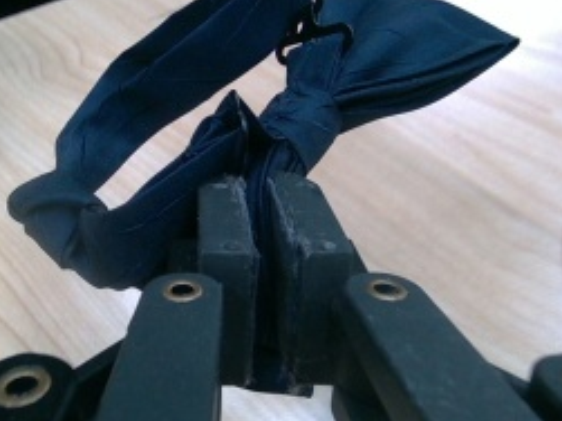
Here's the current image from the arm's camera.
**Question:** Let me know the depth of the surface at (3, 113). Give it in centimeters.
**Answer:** About 24.7 cm.

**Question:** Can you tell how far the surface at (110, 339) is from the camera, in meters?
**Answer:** The depth is 0.168 m.

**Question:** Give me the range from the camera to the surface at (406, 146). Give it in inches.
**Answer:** 9.9 in.

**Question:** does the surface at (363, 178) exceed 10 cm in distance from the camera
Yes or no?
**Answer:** Yes.

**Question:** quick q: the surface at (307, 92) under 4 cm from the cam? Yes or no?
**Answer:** No.

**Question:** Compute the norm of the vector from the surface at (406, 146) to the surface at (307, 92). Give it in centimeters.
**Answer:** The distance is about 16.0 cm.

